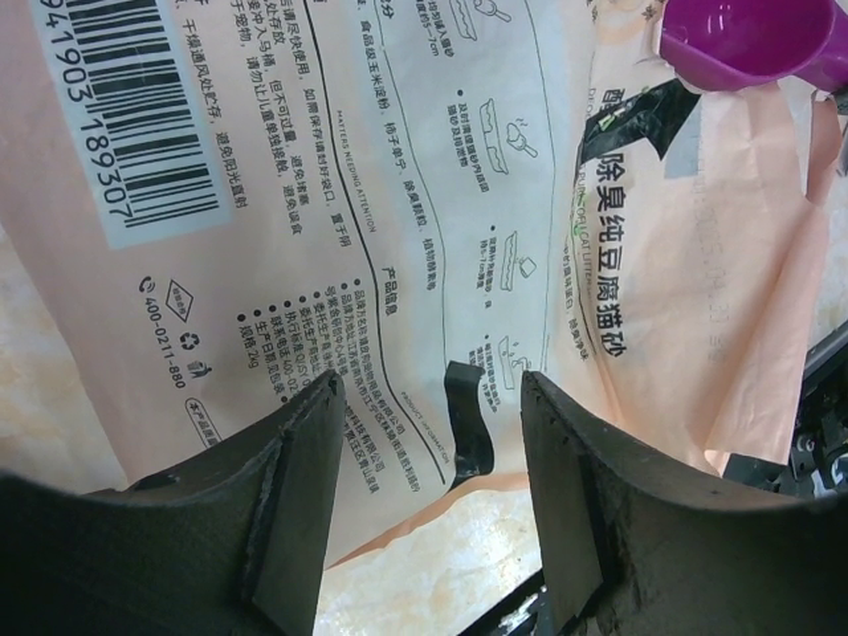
Forward distance along the approach axis, fingertips to the magenta scoop @ (x=722, y=45)?
A) 151 millimetres
B) 259 millimetres
C) 88 millimetres
Answer:
A
distance left right from fingers to the magenta scoop @ (x=722, y=45)?
A) left: 123 millimetres
B) right: 123 millimetres
Answer:
B
